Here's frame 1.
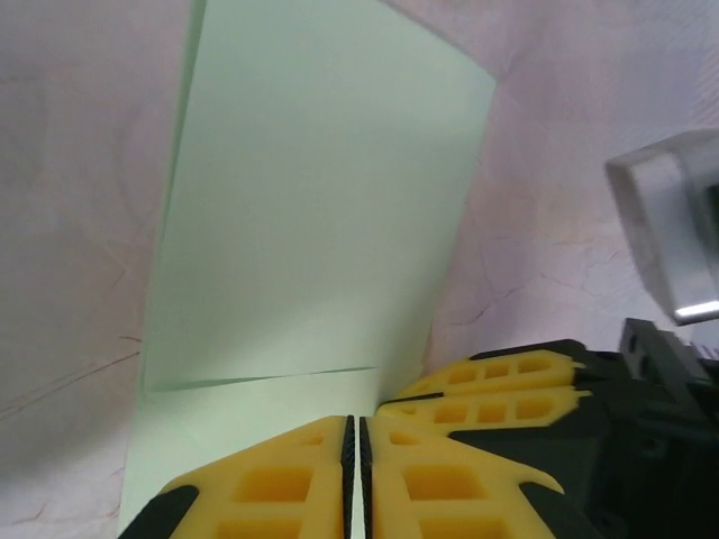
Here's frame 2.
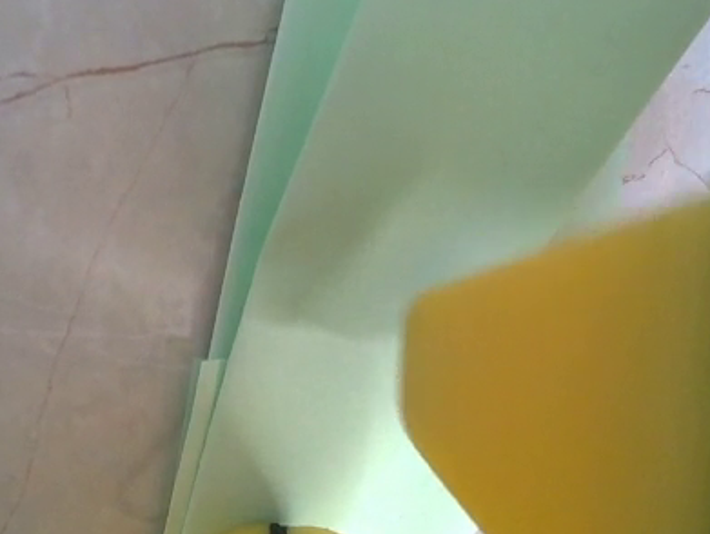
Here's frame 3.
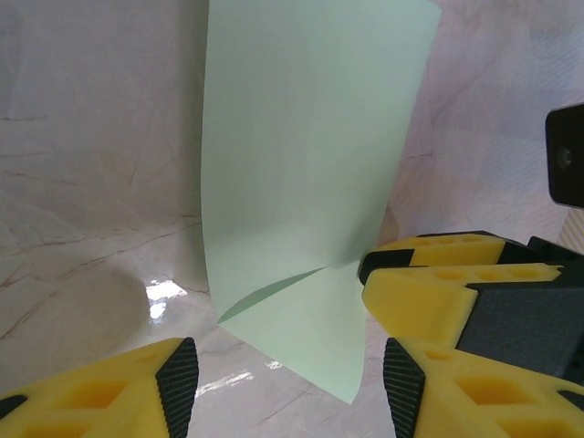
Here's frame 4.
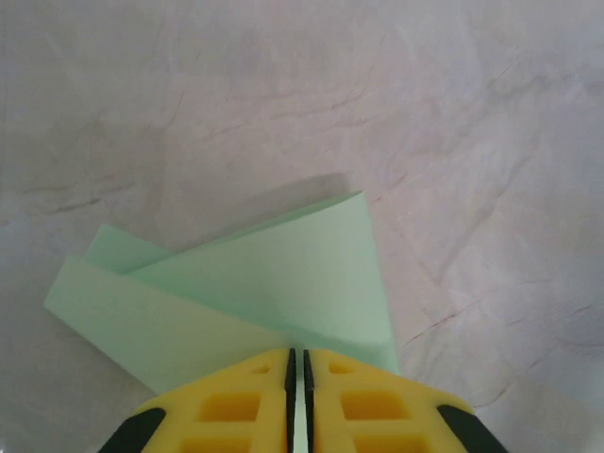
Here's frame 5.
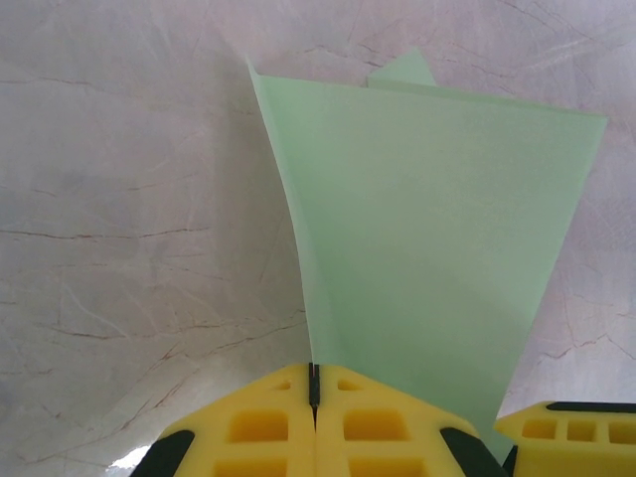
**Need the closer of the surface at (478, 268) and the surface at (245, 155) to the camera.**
the surface at (245, 155)

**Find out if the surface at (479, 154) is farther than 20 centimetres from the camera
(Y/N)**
N

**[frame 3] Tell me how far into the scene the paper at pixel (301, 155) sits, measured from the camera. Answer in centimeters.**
11.8 centimetres

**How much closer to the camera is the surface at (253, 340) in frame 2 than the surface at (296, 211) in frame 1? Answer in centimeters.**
2.7 centimetres

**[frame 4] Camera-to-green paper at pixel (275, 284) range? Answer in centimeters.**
9.9 centimetres

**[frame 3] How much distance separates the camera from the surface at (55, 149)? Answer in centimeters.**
7.1 centimetres

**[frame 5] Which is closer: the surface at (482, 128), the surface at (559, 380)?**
the surface at (482, 128)

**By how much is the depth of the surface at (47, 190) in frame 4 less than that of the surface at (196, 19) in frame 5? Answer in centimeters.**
2.5 centimetres

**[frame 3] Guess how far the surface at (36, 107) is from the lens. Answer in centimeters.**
6.7 centimetres

